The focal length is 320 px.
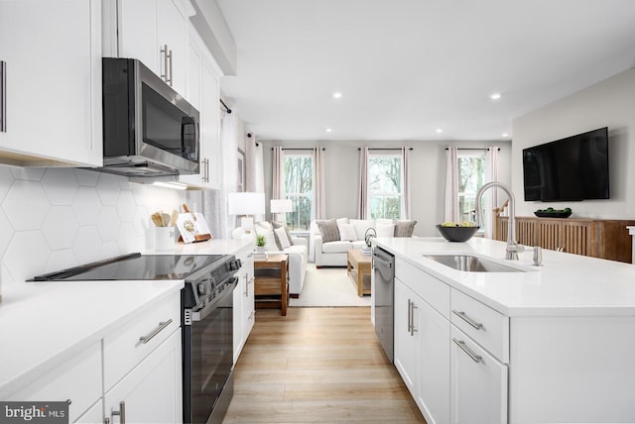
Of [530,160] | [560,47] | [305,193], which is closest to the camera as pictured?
[560,47]

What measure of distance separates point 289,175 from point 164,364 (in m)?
6.36

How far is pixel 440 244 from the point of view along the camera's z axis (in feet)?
8.00

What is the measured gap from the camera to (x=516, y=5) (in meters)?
2.42

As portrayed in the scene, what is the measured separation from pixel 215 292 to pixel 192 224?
4.54 feet

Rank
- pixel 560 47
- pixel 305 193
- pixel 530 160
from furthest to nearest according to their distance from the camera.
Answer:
pixel 305 193 > pixel 530 160 > pixel 560 47

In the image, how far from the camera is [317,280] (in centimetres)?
501

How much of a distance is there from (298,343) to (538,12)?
3.28 metres

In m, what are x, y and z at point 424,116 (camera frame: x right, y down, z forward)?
(1.79, -1.60, 5.41)

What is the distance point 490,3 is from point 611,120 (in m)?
2.85

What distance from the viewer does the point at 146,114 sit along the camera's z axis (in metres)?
1.30

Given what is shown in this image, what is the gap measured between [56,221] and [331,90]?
3493 mm

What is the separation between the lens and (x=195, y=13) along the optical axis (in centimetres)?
199

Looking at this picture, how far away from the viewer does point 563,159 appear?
4605 mm

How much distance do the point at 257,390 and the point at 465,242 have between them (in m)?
1.84

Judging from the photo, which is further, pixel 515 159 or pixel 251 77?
pixel 515 159

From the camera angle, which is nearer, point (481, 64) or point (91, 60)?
point (91, 60)

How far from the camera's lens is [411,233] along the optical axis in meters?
6.32

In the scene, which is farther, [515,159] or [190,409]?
[515,159]

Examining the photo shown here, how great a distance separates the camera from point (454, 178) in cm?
728

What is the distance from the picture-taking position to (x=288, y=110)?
4.99 meters

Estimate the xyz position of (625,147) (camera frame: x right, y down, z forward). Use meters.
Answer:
(3.65, -0.77, 3.83)

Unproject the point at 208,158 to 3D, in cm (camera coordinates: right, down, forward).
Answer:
(-81, -40, 241)
